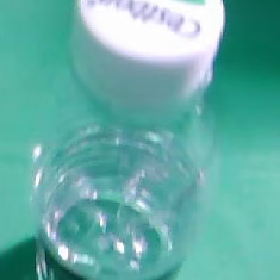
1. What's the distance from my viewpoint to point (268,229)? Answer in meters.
0.298 meters
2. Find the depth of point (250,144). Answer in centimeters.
32.6 centimeters
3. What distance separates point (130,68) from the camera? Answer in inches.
4.6 inches
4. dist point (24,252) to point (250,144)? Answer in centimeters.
13.6 centimeters
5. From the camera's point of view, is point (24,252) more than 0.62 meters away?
No
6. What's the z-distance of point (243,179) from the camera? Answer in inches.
12.3 inches
